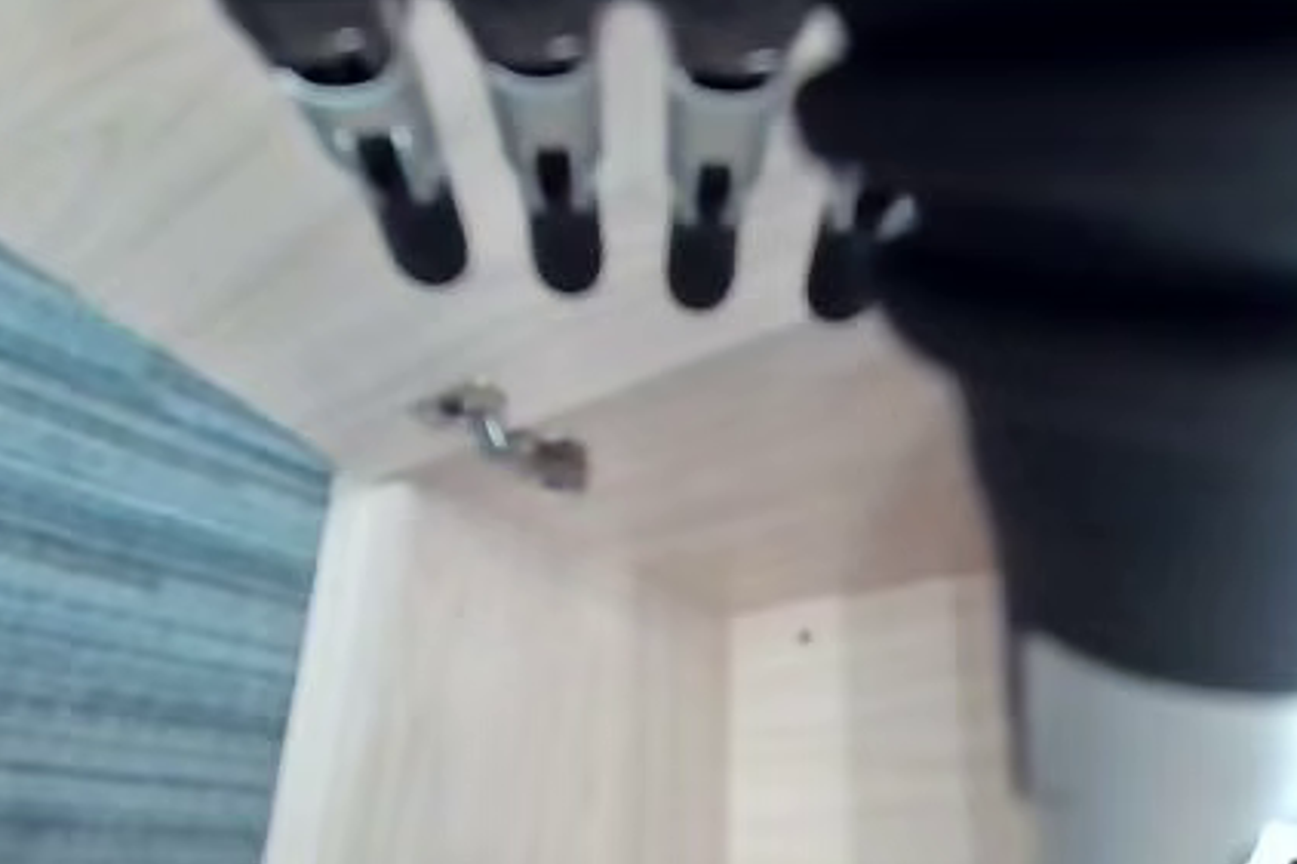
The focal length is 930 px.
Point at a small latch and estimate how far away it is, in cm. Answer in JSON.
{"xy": [554, 462], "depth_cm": 51.2}
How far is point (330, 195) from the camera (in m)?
0.361
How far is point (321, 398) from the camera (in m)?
0.486
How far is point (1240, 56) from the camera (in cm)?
4.7
